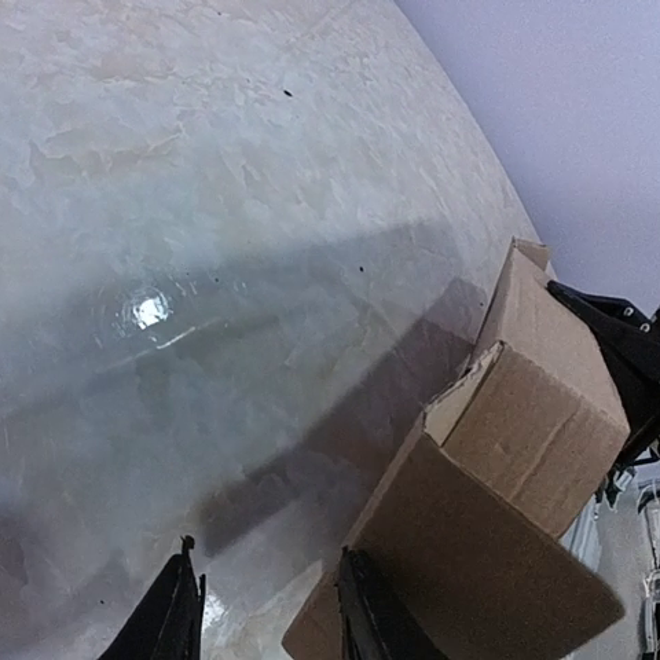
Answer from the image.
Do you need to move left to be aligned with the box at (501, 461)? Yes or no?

No

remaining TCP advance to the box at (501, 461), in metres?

0.011

